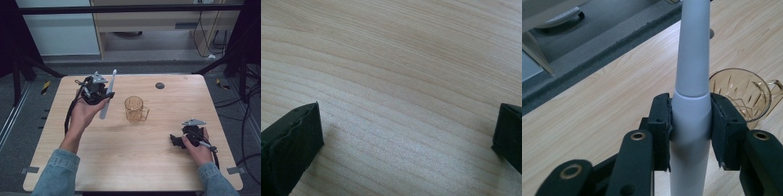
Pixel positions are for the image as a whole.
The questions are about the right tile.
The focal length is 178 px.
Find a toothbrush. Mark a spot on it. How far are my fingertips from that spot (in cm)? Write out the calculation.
Where the fingertips would meet: at (686, 109), depth: about 11.4 cm
Toothbrush: at (690, 106), depth: about 8.7 cm
Ahead = object depth - fingertip depth = 8.7 - 11.4 = -2.7 cm
Right of the fingertips: about 0.0 cm
Down from the fingertips: about -0.3 cm
Distance = sqrt(ahead^2 + right^2 + down^2) = sqrt((-2.7)^2 + 0.0^2 + (-0.3)^2) = 2.7 cm
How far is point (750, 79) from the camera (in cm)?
23.1
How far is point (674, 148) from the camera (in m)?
0.103
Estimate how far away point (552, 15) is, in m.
1.088
